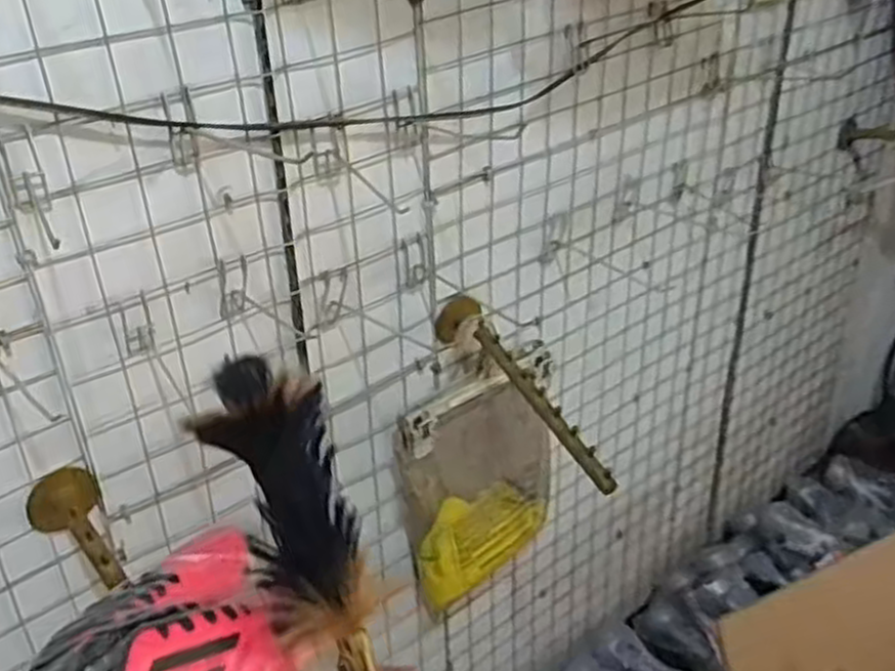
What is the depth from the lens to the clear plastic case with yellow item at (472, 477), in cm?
108.9
